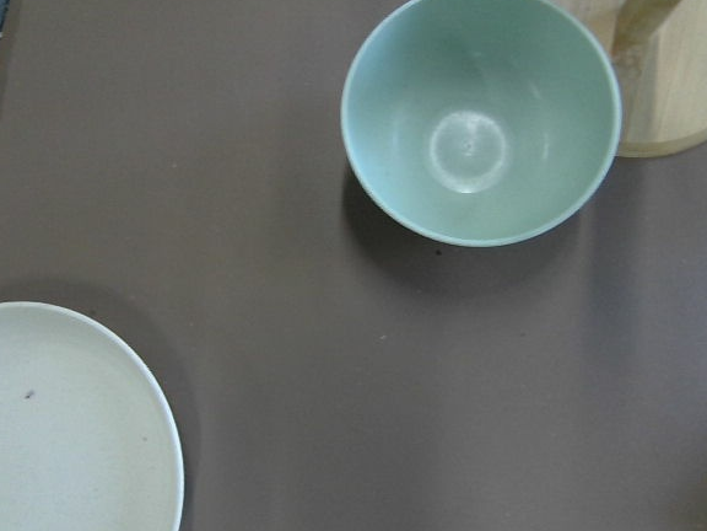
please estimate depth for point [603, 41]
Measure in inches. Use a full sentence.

Point [603, 41] is at a depth of 12.6 in.

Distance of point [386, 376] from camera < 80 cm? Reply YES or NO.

YES

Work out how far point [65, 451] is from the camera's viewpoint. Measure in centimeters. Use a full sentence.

Point [65, 451] lies at roughly 34.0 cm from the camera.

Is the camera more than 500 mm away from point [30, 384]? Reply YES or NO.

NO

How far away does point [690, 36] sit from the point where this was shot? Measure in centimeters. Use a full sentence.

The z-distance from the camera to point [690, 36] is 31.5 cm.

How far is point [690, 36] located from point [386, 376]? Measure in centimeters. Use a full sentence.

The Euclidean distance from point [690, 36] to point [386, 376] measures 25.8 cm.

